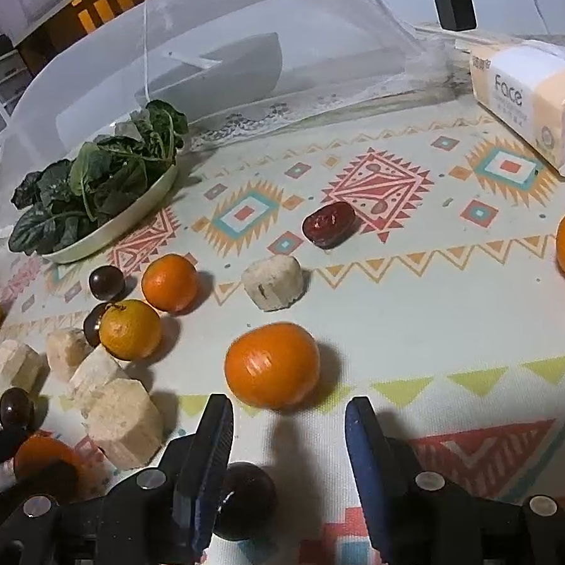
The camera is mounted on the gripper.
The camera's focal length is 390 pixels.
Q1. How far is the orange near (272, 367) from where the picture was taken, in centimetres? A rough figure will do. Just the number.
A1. 13

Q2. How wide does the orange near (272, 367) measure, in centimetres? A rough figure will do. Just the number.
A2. 3

